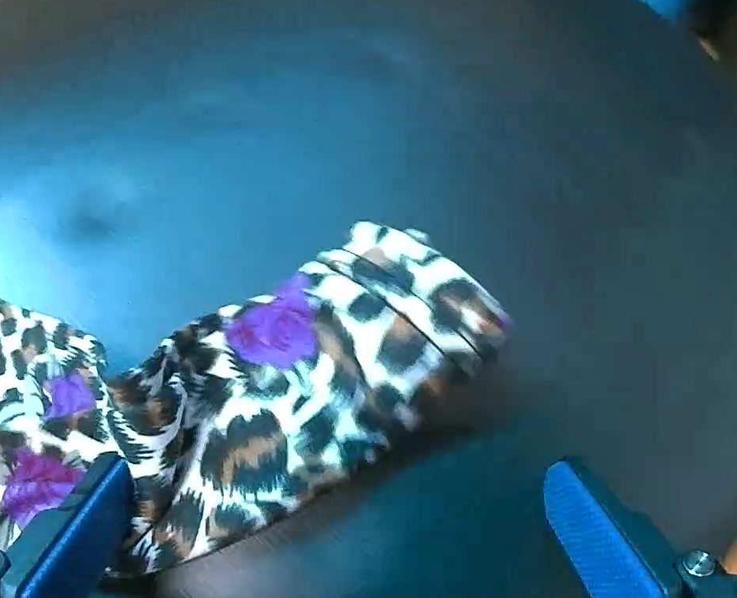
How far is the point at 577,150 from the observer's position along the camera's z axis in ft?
0.655

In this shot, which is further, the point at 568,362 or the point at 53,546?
the point at 568,362

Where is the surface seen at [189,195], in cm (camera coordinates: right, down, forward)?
(-6.9, -4.0, 17.6)

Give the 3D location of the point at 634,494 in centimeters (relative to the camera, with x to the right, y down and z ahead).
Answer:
(8.7, 6.4, 13.2)

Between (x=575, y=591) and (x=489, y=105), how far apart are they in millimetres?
200

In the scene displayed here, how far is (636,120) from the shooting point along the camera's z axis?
8.45 inches

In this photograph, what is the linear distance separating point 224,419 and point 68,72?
22.5cm

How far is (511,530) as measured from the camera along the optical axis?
0.420 feet

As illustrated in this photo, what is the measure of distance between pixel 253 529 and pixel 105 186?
0.146 meters

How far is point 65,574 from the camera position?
0.065m

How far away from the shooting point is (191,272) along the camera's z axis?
16.1cm

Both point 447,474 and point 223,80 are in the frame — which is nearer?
point 447,474

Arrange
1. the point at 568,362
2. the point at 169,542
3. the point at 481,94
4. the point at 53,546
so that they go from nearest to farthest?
the point at 53,546
the point at 169,542
the point at 568,362
the point at 481,94

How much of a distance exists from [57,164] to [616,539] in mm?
240

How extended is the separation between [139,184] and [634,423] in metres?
0.205

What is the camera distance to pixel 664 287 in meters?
0.168

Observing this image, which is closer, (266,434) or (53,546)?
(53,546)

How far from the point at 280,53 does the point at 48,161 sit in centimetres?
12.6

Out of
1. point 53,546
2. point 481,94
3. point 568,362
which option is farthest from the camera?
point 481,94

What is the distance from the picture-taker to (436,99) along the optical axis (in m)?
0.208

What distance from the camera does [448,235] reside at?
173 millimetres

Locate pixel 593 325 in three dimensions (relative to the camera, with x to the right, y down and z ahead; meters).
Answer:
(0.080, 0.009, 0.159)

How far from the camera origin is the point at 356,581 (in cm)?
12.0
